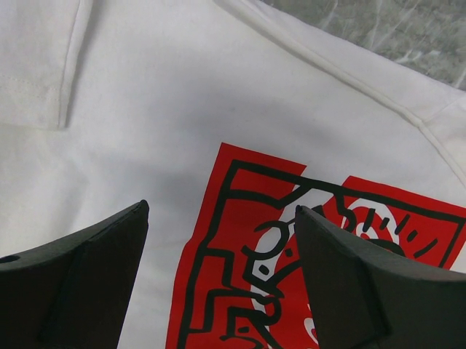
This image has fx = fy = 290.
Distance the end effector must still advance to draw even with the white t-shirt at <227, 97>, in millimetres? Answer in JSON.
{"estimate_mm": 84}
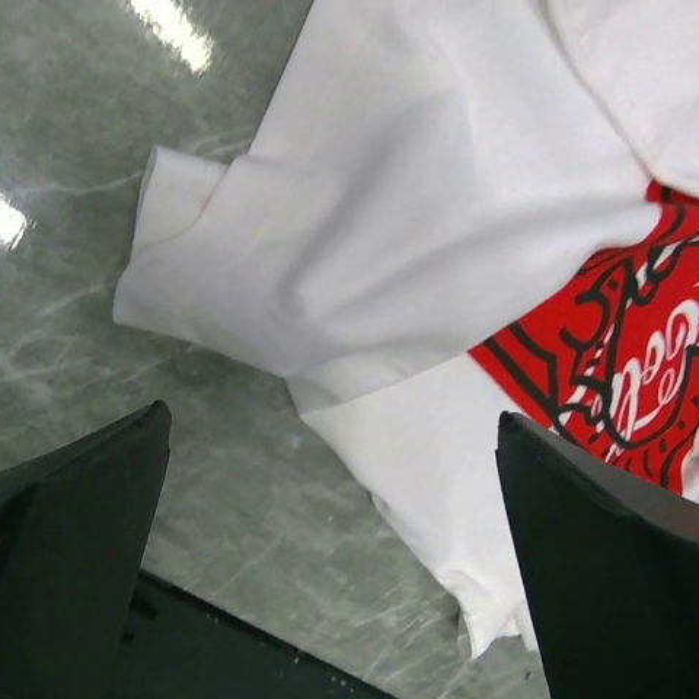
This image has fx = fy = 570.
Distance the end effector must still advance to draw even with the white cloth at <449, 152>, in millimetres? Answer in JSON.
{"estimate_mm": 167}
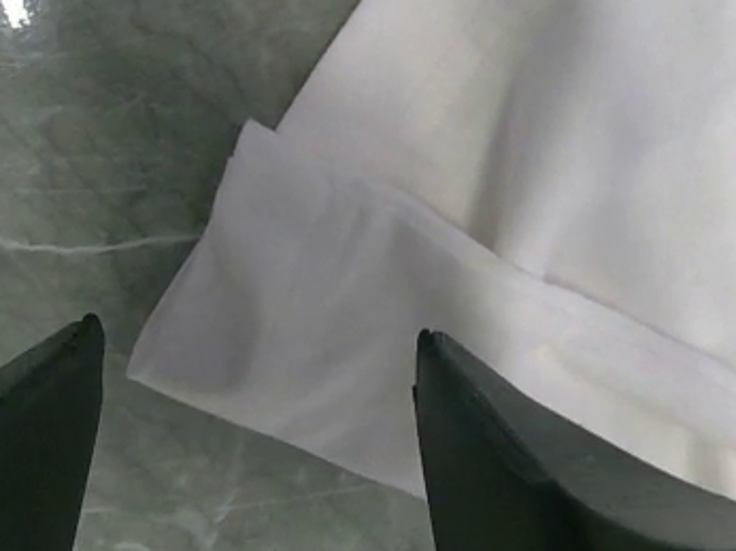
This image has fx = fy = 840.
Distance the end effector must still advance to draw even with the cloth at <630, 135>, in millimetres? Answer in JSON.
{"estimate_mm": 39}
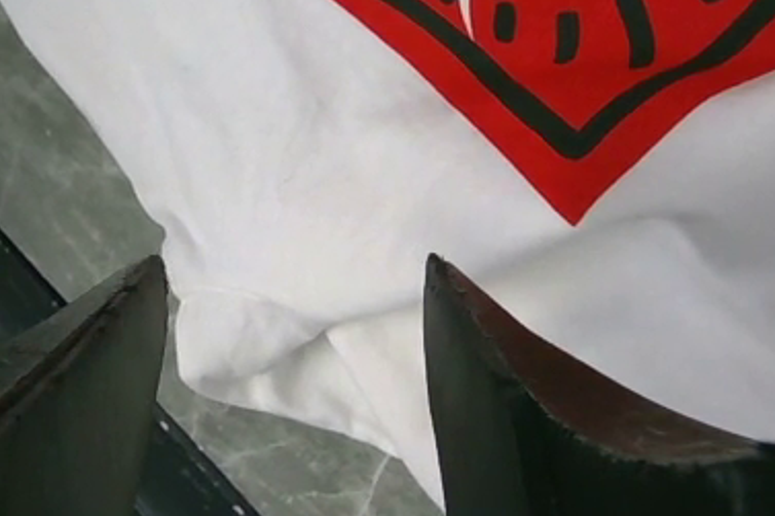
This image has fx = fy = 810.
Distance the end effector must still advance to draw even with the white cloth at <759, 280>, in millimetres? Answer in JSON.
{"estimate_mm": 28}
